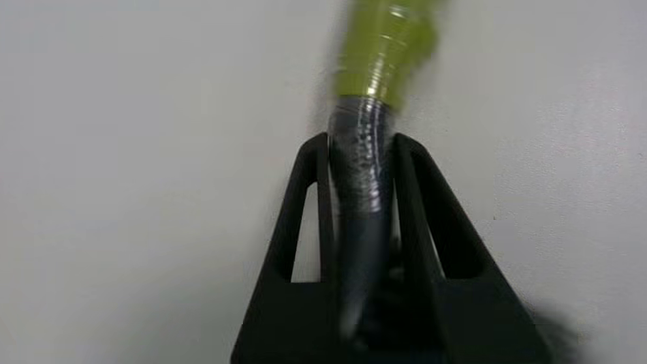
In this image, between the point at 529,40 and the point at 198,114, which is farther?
the point at 198,114

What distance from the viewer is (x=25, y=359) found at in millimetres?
160

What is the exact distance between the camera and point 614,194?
0.12m

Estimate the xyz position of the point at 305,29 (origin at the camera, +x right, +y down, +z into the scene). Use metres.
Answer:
(-0.007, -0.055, 0.149)

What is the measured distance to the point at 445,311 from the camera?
0.247ft

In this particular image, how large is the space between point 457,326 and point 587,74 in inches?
3.93

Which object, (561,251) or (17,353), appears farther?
(17,353)

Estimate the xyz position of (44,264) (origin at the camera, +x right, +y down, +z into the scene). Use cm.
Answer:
(-10.6, 3.1, 16.3)

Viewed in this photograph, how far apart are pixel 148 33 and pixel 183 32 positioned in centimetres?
1.5

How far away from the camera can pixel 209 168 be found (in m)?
0.15

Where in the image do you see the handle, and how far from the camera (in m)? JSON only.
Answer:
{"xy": [395, 25], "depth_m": 0.116}

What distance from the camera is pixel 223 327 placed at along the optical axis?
0.14 metres

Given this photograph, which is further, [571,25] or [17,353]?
[17,353]

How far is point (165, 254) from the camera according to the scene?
15.3cm

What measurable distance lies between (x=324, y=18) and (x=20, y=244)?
0.15 meters

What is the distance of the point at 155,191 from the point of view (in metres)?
0.16

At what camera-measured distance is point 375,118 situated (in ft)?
0.37

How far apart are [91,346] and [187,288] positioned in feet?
0.14
